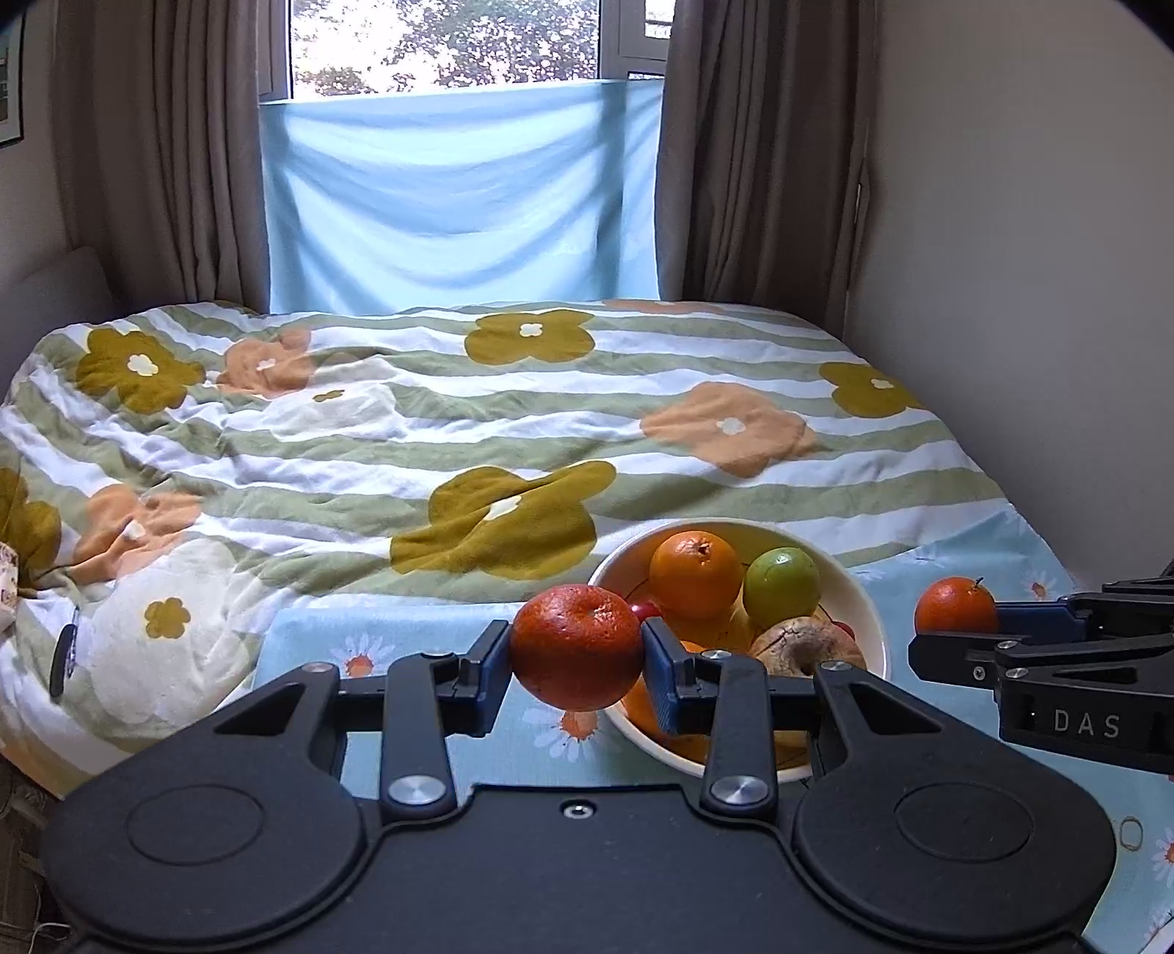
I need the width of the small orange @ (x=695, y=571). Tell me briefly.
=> About 6.1 cm.
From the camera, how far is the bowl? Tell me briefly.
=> Roughly 35.8 cm.
